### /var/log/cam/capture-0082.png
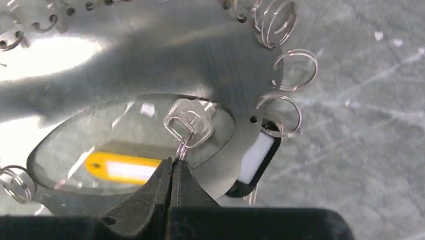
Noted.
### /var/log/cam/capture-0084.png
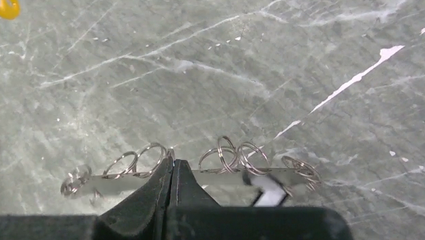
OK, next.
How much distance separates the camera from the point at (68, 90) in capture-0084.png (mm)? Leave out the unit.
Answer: 315
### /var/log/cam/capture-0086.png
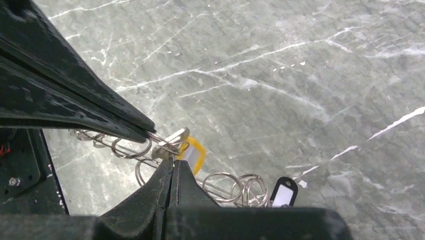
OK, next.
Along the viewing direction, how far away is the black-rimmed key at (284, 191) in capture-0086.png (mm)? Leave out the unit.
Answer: 298
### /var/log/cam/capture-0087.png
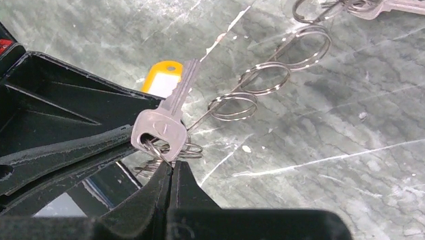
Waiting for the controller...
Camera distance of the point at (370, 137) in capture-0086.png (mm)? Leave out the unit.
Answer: 298
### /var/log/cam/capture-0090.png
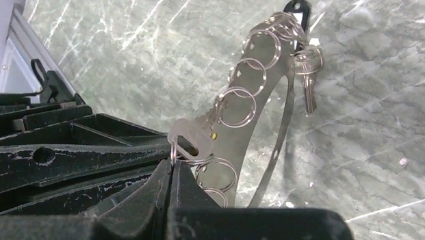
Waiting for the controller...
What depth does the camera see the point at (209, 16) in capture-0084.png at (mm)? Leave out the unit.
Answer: 312
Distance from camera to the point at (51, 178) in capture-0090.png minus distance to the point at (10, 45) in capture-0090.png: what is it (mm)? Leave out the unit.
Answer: -458
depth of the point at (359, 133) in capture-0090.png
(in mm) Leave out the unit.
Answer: 236
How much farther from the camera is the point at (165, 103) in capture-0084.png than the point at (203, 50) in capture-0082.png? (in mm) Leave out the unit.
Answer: 152
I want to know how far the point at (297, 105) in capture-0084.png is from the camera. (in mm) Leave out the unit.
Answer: 284
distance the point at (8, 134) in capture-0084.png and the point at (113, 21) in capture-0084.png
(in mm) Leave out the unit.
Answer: 174
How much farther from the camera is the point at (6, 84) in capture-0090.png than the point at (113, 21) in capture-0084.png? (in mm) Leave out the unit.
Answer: 294
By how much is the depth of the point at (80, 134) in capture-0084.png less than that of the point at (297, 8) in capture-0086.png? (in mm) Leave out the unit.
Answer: 46
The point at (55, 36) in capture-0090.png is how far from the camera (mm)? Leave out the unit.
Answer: 489
